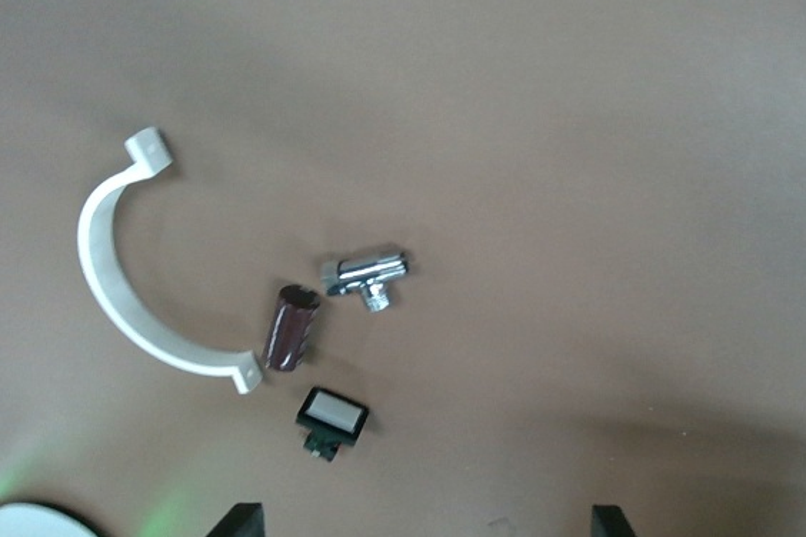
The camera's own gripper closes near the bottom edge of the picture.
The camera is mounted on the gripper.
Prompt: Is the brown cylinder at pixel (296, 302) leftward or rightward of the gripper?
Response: left

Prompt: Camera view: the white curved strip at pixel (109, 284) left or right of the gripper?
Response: left

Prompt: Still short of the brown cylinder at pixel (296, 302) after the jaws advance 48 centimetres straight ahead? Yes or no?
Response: no

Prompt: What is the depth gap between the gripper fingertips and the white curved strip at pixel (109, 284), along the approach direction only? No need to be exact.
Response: 25 centimetres

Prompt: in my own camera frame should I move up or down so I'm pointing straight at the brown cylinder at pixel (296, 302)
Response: up

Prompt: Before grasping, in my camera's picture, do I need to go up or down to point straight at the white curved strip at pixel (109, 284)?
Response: up

